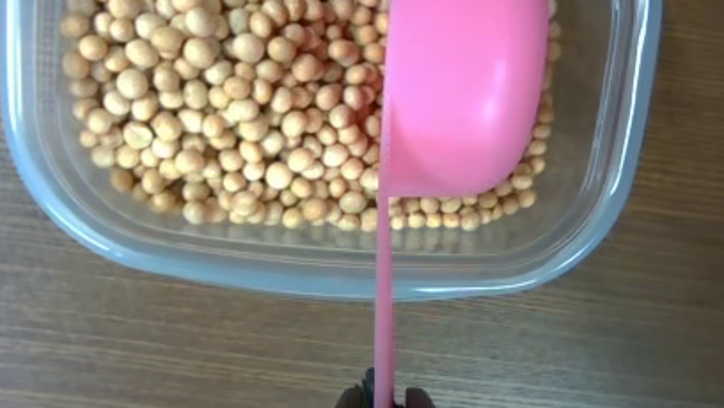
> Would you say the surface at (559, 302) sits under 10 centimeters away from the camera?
no
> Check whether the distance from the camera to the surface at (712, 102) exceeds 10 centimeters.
yes
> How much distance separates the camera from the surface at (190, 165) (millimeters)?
I'd say 150 millimeters.
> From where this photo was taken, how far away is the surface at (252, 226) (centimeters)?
Looks like 16 centimeters.
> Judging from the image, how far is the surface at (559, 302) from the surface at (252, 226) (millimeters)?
approx 143 millimeters
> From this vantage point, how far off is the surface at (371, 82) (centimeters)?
The depth is 16 centimeters.
